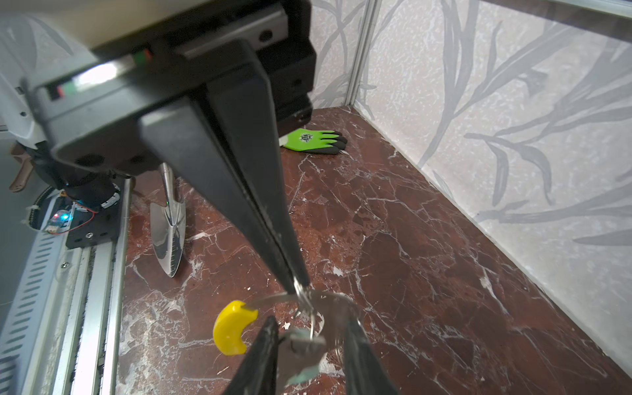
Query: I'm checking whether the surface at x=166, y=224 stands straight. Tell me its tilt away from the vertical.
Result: Roughly 85°
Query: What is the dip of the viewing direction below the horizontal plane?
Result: Roughly 46°
